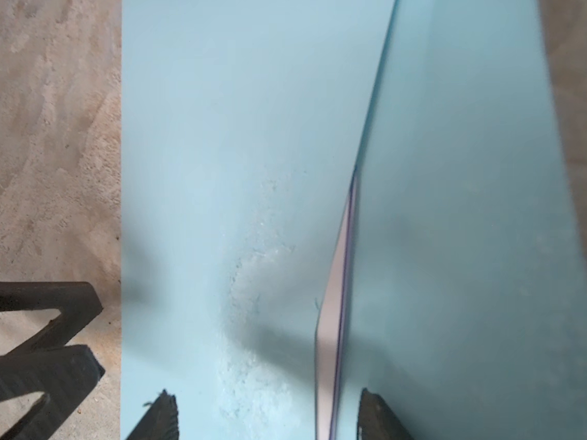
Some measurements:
How far does the hand have to reach forward to get level with the envelope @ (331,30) in centimeters? Digits only.

4.4

gripper to the envelope: go left or go right?

right

